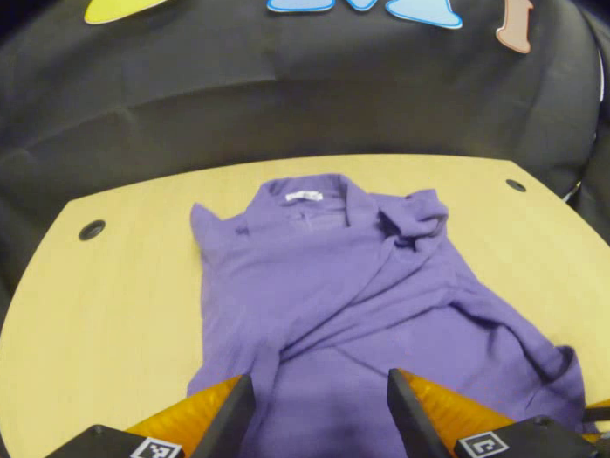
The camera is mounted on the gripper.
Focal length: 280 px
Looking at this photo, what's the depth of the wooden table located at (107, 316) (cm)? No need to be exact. The wooden table located at (107, 316) sits 27 cm from the camera.
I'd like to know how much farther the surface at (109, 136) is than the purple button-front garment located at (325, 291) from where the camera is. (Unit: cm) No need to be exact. The difference in camera distance, the surface at (109, 136) minus the purple button-front garment located at (325, 291), is 25 cm.
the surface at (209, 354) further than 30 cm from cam Nope.
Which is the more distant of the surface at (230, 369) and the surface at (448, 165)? Comparing the surface at (230, 369) with the surface at (448, 165), the object at greater depth is the surface at (448, 165).
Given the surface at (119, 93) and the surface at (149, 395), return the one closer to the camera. When the surface at (119, 93) and the surface at (149, 395) are compared by distance to the camera, the closer is the surface at (149, 395).
